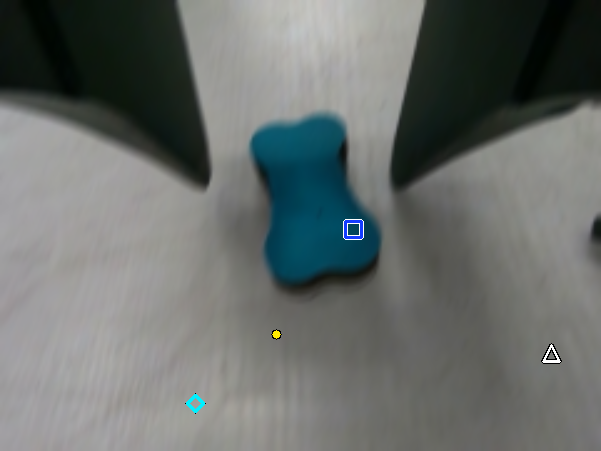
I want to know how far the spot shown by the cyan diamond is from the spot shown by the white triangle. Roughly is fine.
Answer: Roughly 12 cm
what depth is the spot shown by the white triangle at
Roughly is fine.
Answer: Roughly 11 cm
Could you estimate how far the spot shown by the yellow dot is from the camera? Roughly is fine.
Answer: Roughly 13 cm
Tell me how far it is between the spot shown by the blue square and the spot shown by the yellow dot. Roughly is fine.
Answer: Roughly 5 cm
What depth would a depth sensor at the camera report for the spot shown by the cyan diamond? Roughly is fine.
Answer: Roughly 12 cm
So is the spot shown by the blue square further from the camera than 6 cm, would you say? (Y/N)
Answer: Y
